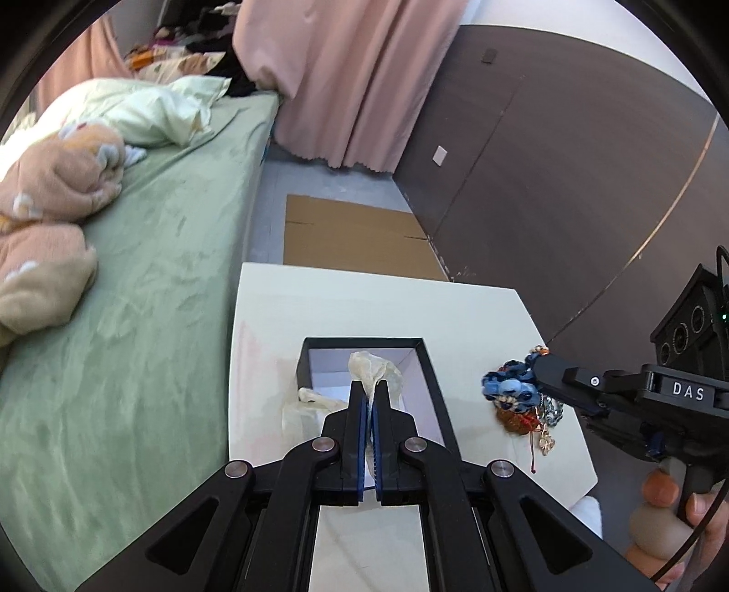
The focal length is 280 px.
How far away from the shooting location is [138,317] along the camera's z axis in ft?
0.709

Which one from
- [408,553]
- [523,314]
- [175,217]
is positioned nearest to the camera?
[408,553]

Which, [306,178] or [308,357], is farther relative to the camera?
[306,178]

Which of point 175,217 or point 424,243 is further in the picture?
point 424,243

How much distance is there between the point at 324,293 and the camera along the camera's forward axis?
0.317 meters

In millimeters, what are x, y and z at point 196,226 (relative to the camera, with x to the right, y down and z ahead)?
(-237, -125, 323)

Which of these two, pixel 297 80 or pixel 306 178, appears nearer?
pixel 297 80

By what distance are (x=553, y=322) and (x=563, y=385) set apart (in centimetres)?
70.9

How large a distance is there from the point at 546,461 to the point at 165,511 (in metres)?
0.397

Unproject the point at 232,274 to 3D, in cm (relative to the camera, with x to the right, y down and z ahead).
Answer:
(-16.5, -5.2, 31.4)

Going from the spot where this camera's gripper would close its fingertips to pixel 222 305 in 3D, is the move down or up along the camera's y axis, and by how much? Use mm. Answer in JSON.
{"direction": "up", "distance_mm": 46}

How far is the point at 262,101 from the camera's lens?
827mm

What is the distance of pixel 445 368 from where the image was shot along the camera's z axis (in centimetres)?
30.7

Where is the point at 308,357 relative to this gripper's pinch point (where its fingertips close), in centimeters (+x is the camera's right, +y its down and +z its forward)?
(-4.2, -0.5, 6.9)

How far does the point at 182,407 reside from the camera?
0.625 feet

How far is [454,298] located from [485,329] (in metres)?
0.063

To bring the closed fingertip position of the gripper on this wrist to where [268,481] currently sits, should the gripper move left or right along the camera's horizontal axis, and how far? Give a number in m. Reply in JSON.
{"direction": "left", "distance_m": 0.028}

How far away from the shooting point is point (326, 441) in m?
0.080

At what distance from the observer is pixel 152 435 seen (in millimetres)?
163

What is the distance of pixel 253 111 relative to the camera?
2.354ft

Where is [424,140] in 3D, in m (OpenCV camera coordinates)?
(0.323, -0.984, 1.319)

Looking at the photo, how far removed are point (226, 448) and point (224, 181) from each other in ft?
1.444

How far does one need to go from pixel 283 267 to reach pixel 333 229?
88.7cm

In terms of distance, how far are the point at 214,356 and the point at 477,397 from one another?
281 millimetres

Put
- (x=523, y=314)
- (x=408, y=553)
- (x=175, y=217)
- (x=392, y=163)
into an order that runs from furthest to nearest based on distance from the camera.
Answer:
(x=392, y=163) → (x=523, y=314) → (x=175, y=217) → (x=408, y=553)

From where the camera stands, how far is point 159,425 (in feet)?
0.563

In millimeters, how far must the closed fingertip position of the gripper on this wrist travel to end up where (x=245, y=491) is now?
80
